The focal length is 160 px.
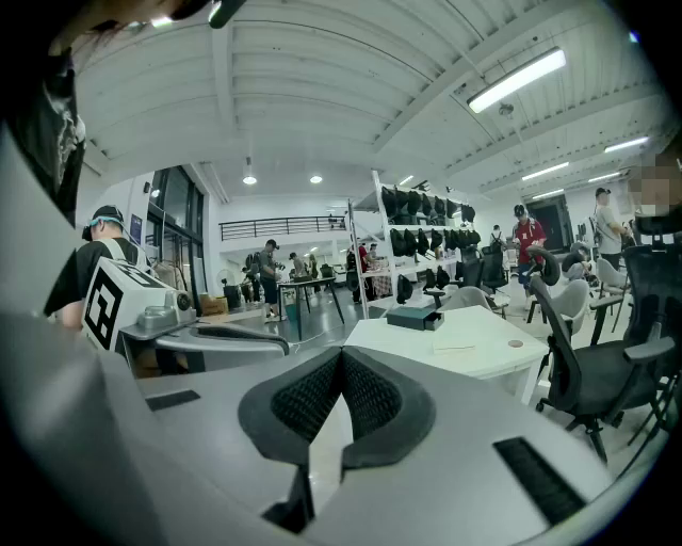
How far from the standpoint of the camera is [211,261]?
16.656ft

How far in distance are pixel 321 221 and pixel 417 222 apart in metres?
6.00

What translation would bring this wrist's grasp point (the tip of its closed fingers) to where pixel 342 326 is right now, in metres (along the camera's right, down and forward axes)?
(0.005, 0.833, 2.263)

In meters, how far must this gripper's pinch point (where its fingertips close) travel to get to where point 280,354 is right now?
0.04

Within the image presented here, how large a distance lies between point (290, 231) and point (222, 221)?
3.17 m

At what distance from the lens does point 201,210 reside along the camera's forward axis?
479.9 centimetres

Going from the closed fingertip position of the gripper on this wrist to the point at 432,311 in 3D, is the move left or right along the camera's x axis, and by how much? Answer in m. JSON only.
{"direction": "right", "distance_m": 0.490}

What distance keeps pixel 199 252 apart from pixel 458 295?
725.4 cm

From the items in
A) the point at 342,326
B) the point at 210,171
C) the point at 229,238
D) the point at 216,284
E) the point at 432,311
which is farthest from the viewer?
the point at 229,238

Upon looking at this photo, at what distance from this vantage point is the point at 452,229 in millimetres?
1840

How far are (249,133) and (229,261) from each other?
251.21 inches

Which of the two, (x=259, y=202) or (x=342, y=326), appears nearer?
(x=342, y=326)

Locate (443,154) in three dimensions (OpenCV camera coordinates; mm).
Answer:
(1865, -2114, 2323)

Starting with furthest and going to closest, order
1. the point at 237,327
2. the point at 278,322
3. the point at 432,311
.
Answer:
the point at 278,322
the point at 432,311
the point at 237,327

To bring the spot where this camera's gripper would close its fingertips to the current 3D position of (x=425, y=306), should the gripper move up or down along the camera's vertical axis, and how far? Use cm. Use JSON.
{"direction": "down", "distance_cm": 34.2}

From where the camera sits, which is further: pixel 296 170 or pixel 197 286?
pixel 296 170

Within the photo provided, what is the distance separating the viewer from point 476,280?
4.648ft

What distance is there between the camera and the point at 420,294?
1.88 meters

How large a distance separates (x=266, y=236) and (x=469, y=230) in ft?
23.17

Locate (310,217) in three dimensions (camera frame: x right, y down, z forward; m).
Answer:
(-1.487, -2.389, 7.207)

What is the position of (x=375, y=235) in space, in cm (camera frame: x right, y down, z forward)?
(33.4, -34.0, 160.4)

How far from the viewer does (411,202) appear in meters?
1.52

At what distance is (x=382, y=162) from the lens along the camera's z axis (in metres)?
2.55

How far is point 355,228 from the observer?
6.341 feet

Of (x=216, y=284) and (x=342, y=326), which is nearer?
(x=342, y=326)

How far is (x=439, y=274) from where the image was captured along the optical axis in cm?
162.8

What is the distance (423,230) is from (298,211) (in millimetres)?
6566
